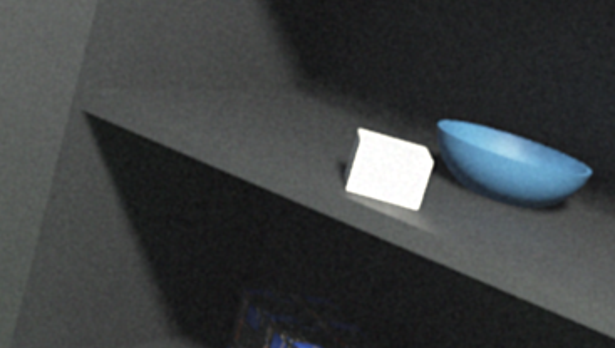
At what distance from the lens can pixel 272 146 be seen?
94.6 centimetres

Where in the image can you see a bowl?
[506,173]

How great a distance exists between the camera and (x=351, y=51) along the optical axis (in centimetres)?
118.5

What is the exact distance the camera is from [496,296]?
113.0cm

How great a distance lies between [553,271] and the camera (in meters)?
0.828

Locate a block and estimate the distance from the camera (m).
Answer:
[387,169], 0.878 m
